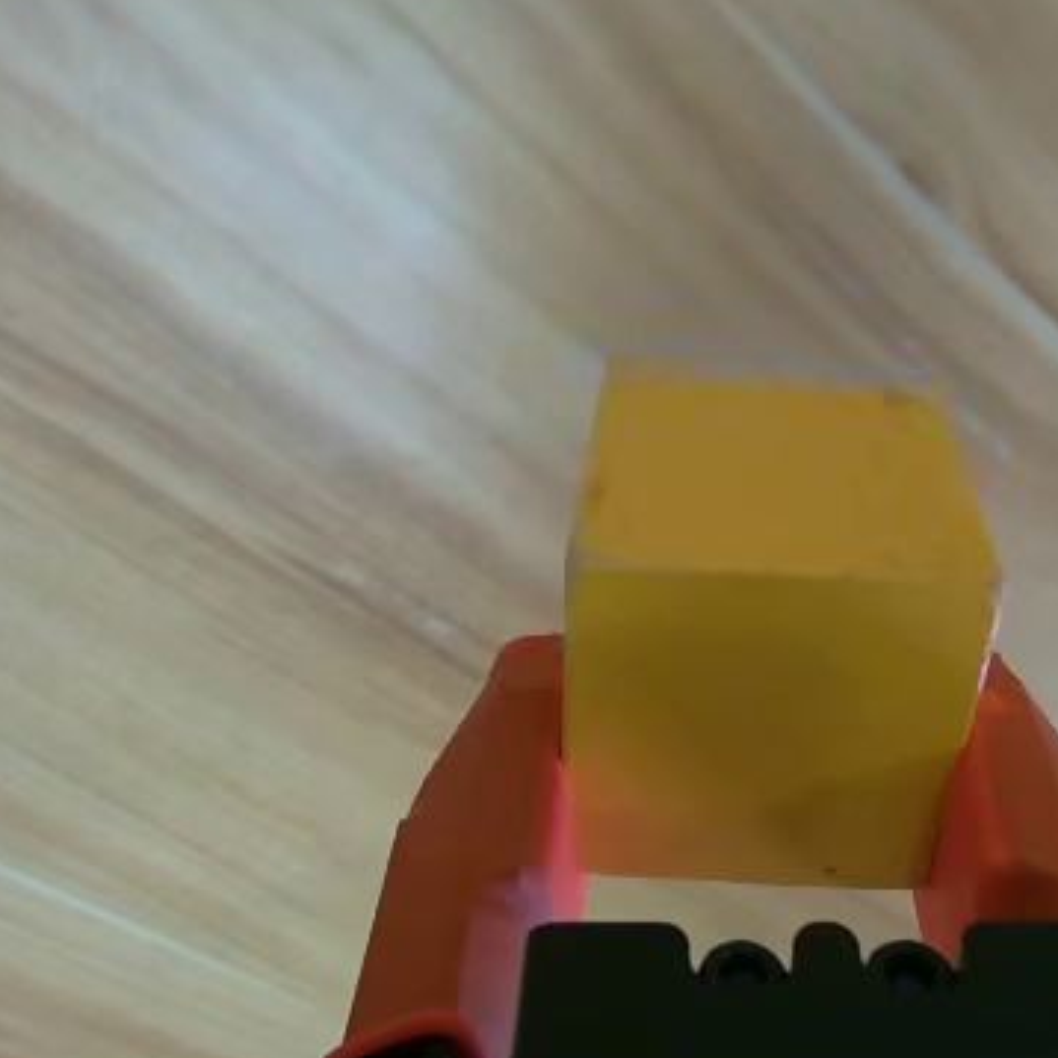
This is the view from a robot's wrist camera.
The physical width of the yellow cube comes out to 42 mm.
The depth of the yellow cube is 112 mm.
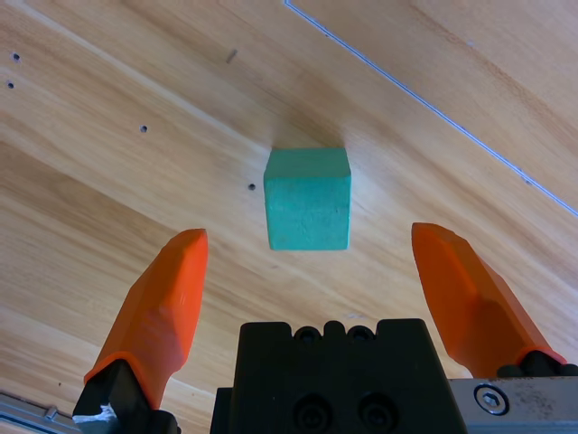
The physical width of the green cube comes out to 39 mm.
The depth of the green cube is 164 mm.
